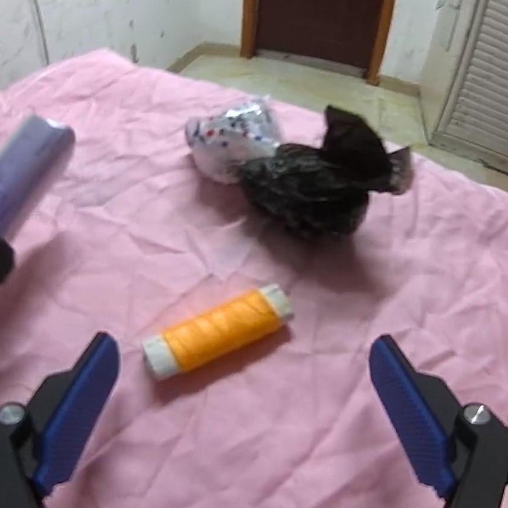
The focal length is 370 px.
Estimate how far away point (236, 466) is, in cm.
10.7
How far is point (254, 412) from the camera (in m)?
0.12
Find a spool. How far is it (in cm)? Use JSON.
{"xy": [188, 345], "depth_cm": 12.4}
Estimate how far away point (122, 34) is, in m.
1.39
